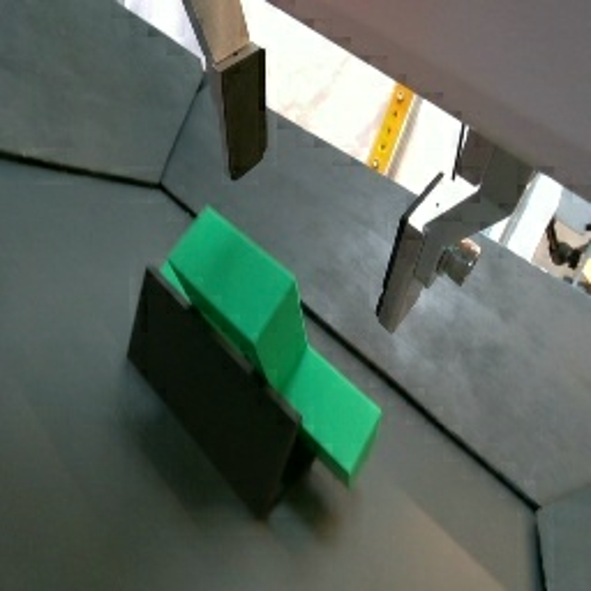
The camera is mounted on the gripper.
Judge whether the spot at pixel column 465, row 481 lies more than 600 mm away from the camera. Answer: No
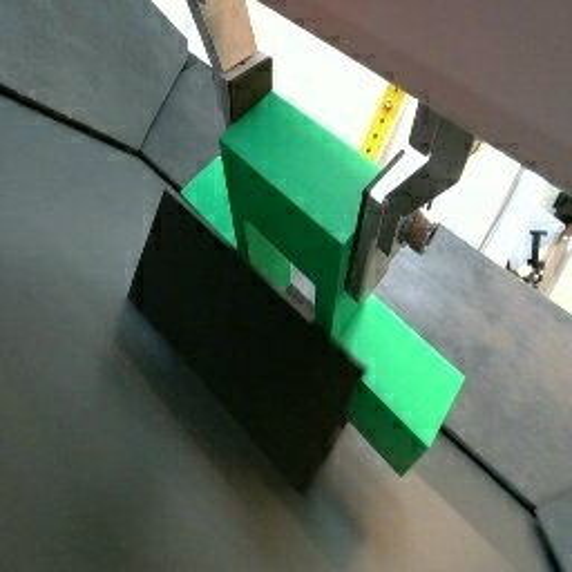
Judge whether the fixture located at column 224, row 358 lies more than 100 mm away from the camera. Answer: Yes
